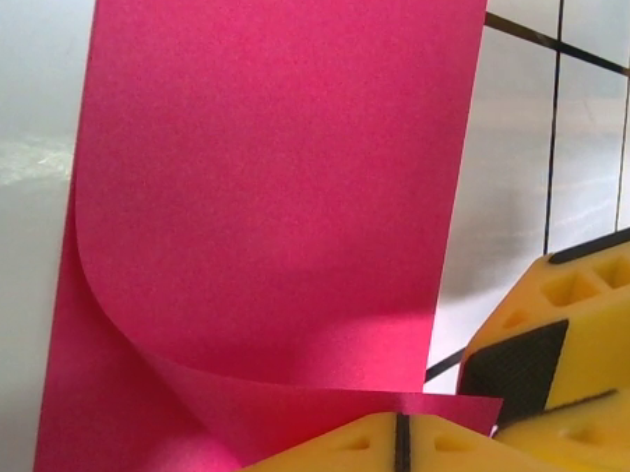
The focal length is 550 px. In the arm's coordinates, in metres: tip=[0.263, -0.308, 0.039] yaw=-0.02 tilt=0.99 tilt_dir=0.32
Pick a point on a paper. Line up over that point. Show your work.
Paper: pixel (287, 152)
Going straight down, the gripper lands at: (403, 440)
Error right in the image ≈ 0.003 m
Error up in the image ≈ 0.048 m
Image right, in the arm's axes = (cos(yaw), sin(yaw)) = (cos(-0.02), sin(-0.02)) = (1.000, -0.020)
Image up, in the arm's axes = (-sin(yaw), cos(yaw)) = (0.020, 1.000)
Move = error right * image right + error up * image up = 0.003 * (1.000, -0.020) + 0.048 * (0.020, 1.000) = (0.004, 0.048) m
New position = tip + move = (0.263, -0.308) + (0.004, 0.048) = (0.267, -0.260) m
Distance to move = sqrt(0.004^2 + 0.048^2) = 0.048 m
Already lined up (within 0.02 m)? 0.048 >= 0.02, so no
